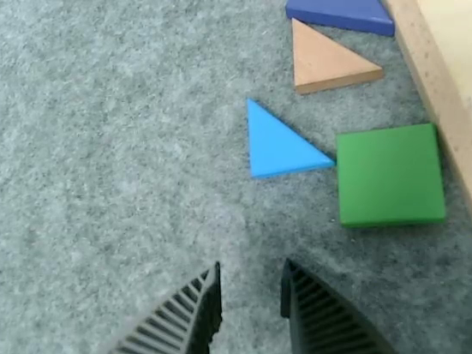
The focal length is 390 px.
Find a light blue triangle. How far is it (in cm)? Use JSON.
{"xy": [277, 152], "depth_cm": 14.3}
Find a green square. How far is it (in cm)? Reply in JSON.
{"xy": [391, 183], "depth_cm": 12.6}
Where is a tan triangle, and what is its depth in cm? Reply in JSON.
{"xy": [325, 64], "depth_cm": 14.6}
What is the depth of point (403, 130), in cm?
12.9
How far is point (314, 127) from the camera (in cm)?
14.4
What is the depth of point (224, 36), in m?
0.164
